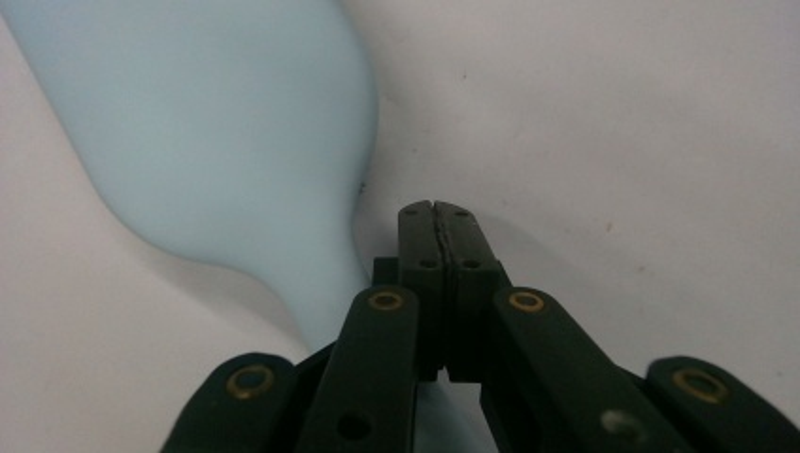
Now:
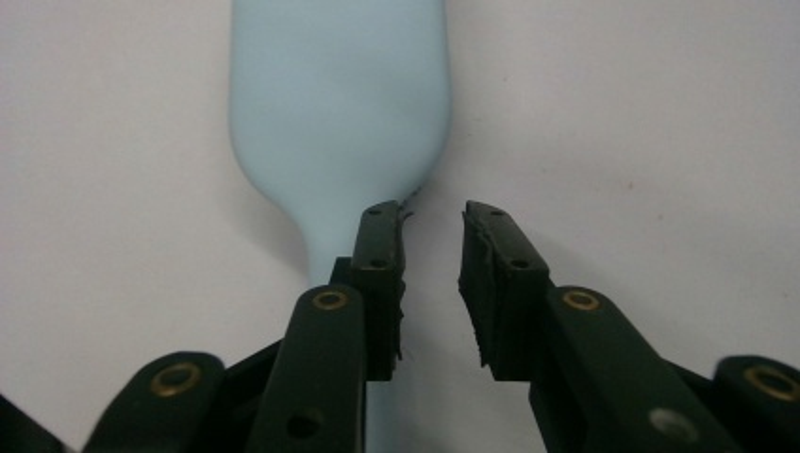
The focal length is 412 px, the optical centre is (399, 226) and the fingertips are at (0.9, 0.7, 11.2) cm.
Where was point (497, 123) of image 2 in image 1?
[450, 135]
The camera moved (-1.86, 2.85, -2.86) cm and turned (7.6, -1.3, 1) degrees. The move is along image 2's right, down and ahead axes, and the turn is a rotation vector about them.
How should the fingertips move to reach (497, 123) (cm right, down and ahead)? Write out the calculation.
Same point in image 1: (450, 135)
Lens distortion: small
With the camera's turn undone = (450, 135) rotated by (-7.6, 1.3, -1) degrees = (457, 190)
Disparity in y = 190 - 123 = 67 px
Pixels from centre = 190 - 226 = -36 px
Depth = (focal length * move down - pixels from centre * move ahead) / disparity = (412 * 2.85 - (-36) * (-2.86)) / 67 = (1174.2 - 102.96) / 67 = 1071.24 / 67 = 16.0 cm
Right of the camera = (x - centre x) * depth / focal length = (497 - 399) * 16.0 / 412 = 3.8 cm
Down from the camera = (y - centre y) * depth / focal length = (123 - 226) * 16.0 / 412 = -4.0 cm
From the fingertips = (right, down, depth) - fingertips = (3.8, -4.0, 16.0) - (0.9, 0.7, 11.2) = (2.9, -4.7, 4.8) cm
Would closing now pinch that exact spot? no
